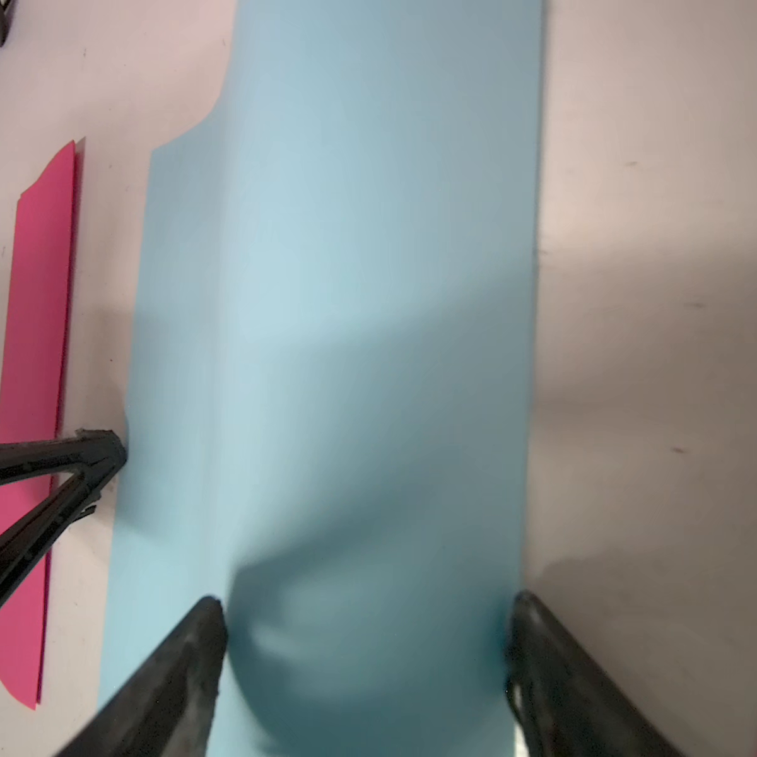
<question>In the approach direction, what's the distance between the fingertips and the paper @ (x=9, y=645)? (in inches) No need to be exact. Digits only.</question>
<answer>4</answer>
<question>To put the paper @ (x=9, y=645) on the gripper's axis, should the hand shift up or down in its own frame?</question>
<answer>down</answer>
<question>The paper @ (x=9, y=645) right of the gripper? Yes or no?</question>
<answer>No.</answer>
